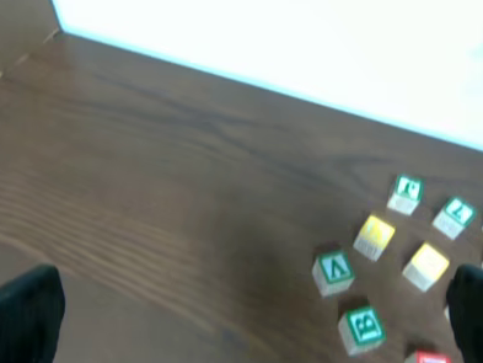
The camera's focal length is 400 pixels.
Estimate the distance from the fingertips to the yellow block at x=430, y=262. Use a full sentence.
The straight-line distance between the gripper tips and the yellow block at x=430, y=262 is 0.373 m.
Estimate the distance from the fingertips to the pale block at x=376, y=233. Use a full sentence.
The straight-line distance between the gripper tips and the pale block at x=376, y=233 is 0.362 m.
